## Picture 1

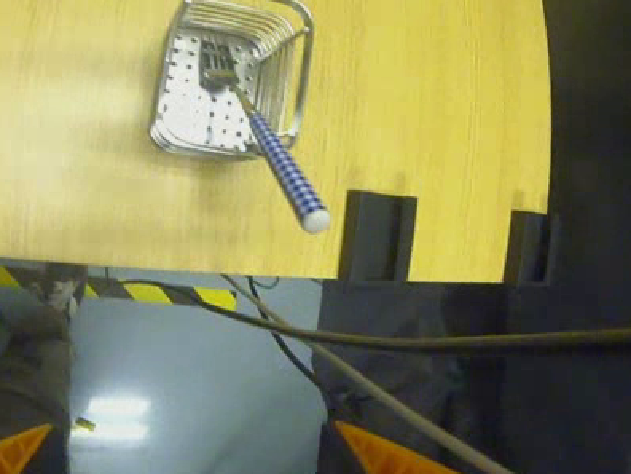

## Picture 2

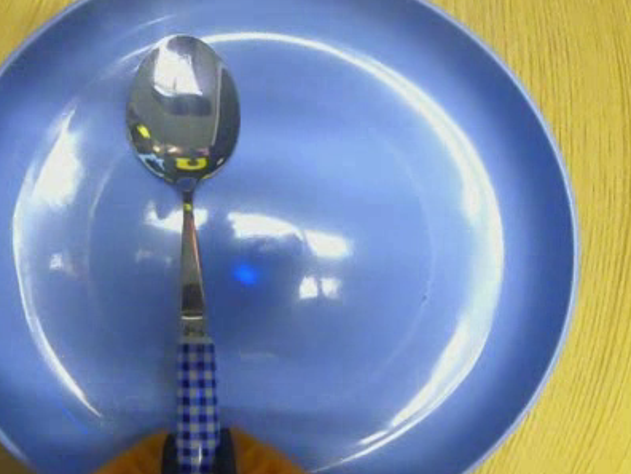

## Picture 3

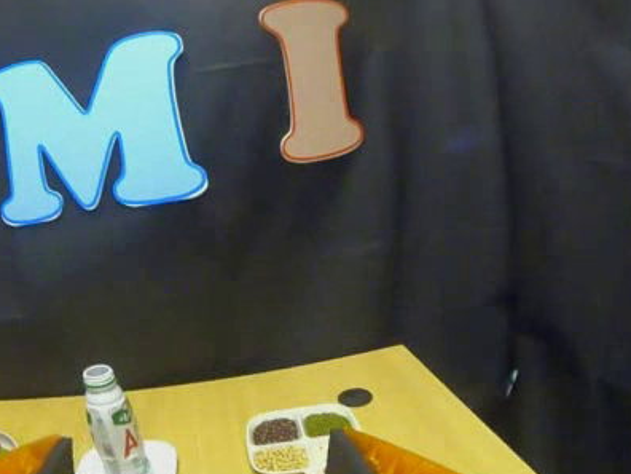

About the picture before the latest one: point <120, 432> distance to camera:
15.0 cm
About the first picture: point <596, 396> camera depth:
80.2 cm
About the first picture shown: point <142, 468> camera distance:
112.6 cm
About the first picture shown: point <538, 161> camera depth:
47.2 cm
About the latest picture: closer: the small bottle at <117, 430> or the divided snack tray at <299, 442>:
the small bottle
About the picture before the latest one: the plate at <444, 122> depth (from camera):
18.1 cm
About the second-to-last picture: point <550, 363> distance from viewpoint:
16.1 cm
